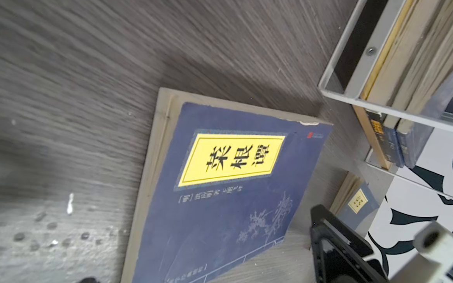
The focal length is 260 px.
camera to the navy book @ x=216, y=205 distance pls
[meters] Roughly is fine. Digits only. 0.17
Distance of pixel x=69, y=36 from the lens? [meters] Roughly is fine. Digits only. 0.09
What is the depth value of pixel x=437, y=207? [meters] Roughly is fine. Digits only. 0.77
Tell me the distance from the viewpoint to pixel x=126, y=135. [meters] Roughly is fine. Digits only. 0.12
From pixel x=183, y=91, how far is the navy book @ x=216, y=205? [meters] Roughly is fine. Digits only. 0.08
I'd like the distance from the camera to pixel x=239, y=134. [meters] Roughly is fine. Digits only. 0.16
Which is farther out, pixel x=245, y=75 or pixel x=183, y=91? pixel x=245, y=75
